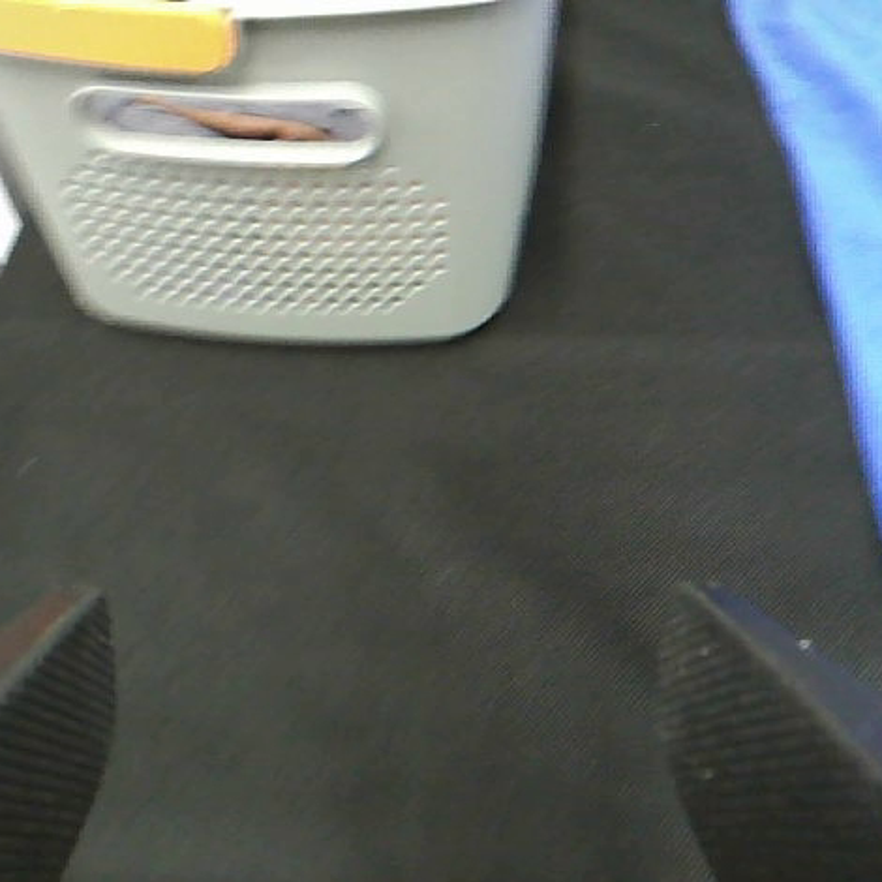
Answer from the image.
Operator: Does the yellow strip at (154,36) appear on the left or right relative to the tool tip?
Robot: left
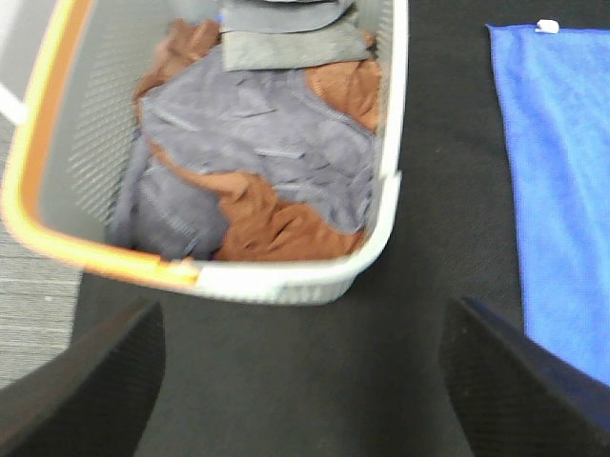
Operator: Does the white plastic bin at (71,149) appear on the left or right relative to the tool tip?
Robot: left
